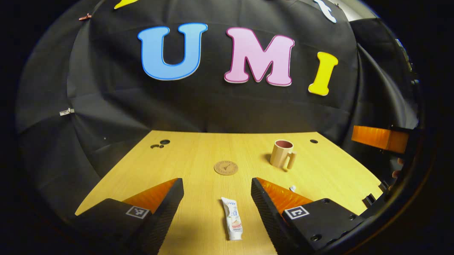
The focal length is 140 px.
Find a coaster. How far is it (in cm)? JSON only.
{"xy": [225, 167], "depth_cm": 47.3}
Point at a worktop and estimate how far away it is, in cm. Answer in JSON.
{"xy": [201, 150], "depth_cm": 58.1}
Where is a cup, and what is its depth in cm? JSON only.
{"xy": [282, 154], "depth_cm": 45.6}
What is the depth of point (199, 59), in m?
0.560
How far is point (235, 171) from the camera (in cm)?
45.5
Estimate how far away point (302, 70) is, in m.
0.595
